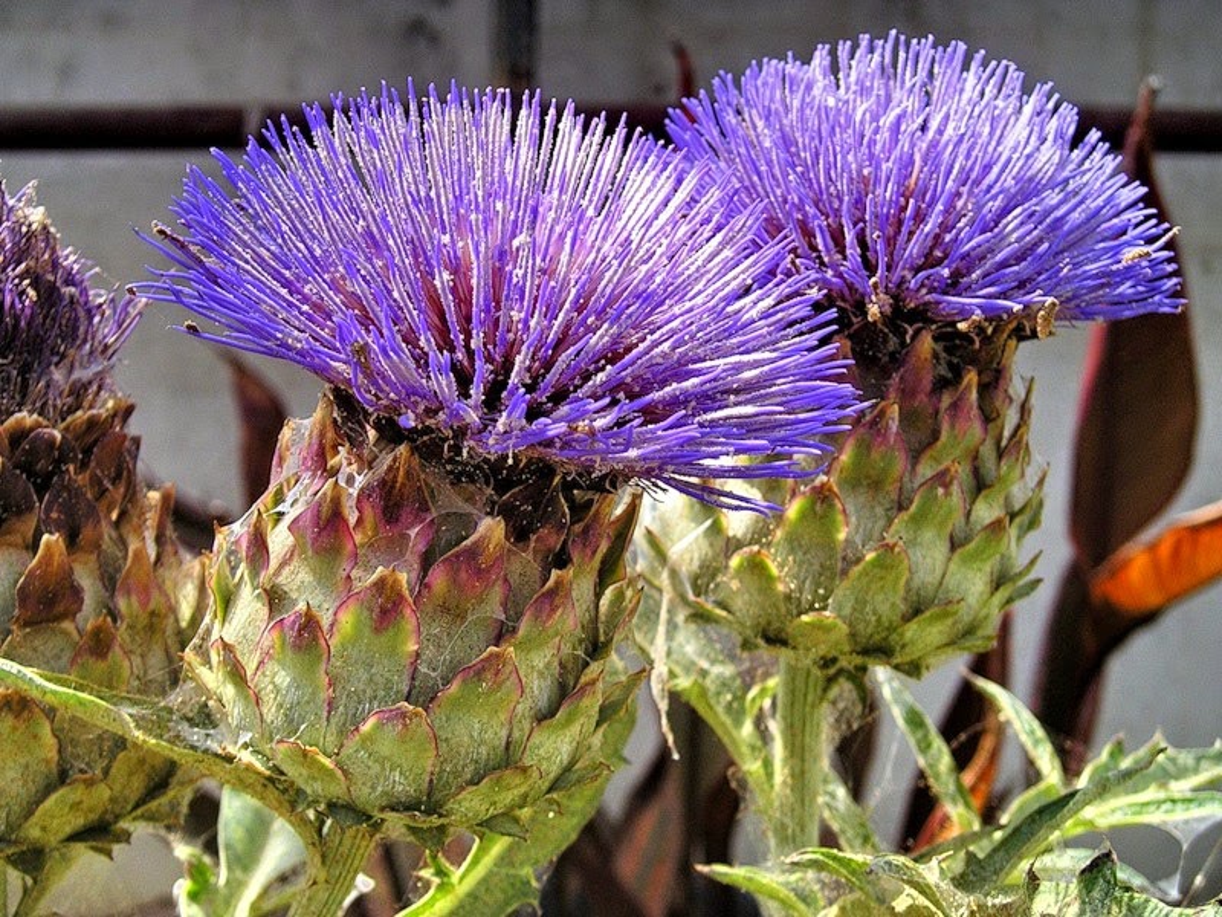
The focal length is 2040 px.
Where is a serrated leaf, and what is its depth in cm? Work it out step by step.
Position in the image: (1047, 824)
Opposite edges: (956, 885), (1163, 746)
Span in the image = √((1163 - 956)² + (885 - 746)²) = 249 px
Actual span ≈ 4.7 cm
Distance = focal length × actual span / span in the image = 2040 × 4.7 / 249 = 38.5 cm
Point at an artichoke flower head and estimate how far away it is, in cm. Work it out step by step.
Position in the image: (472, 431)
Opposite edges: (368, 810), (570, 107)
Span in the image = √((570 - 368)² + (810 - 107)²) = 731 px
Actual span ≈ 12.5 cm
Distance = focal length × actual span / span in the image = 2040 × 12.5 / 731 = 34.9 cm
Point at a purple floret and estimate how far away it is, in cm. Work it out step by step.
Position in the image: (514, 289)
Opposite edges: (184, 191), (850, 387)
Span in the image = √((850 - 184)² + (387 - 191)²) = 694 px
Actual span ≈ 11.9 cm
Distance = focal length × actual span / span in the image = 2040 × 11.9 / 694 = 35.0 cm
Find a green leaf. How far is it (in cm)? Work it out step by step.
Position in the image: (695, 667)
Opposite edges: (637, 541), (766, 804)
Span in the image = √((766 - 637)² + (804 - 541)²) = 293 px
Actual span ≈ 6.4 cm
Distance = focal length × actual span / span in the image = 2040 × 6.4 / 293 = 44.6 cm
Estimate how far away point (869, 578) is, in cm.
39.2
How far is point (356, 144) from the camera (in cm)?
35.5
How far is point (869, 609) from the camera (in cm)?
39.4
